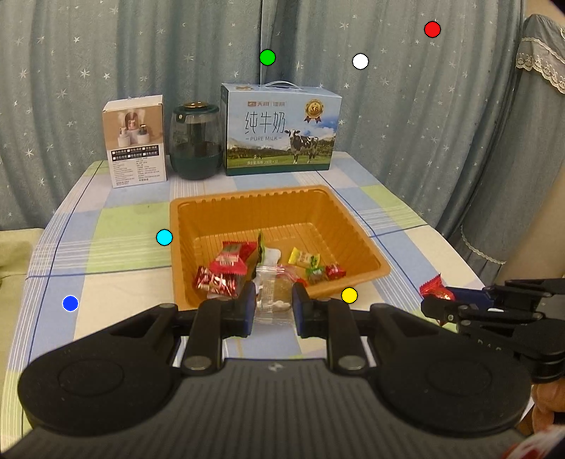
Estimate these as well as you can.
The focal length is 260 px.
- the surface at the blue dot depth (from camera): 28.6cm
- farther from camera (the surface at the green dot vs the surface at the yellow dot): The surface at the green dot
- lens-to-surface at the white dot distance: 71.3cm
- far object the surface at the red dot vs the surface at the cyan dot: The surface at the red dot
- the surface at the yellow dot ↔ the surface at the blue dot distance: 41.7cm
